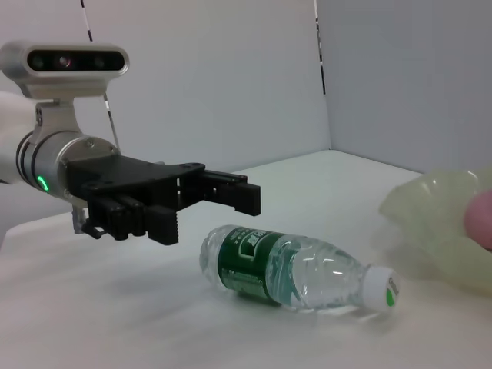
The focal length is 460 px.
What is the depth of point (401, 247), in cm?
48.1
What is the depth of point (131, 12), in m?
0.751
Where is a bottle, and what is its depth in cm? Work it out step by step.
Position in the image: (300, 272)
Opposite edges: (201, 250), (398, 294)
Size in the image = √((398 − 201)² + (294 − 250)²) = 202 px
Physical size ≈ 17.8 cm
Distance from the camera = focal length × physical size ÷ size in the image = 460 × 17.8 ÷ 202 = 40.5 cm
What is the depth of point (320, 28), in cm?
85.3
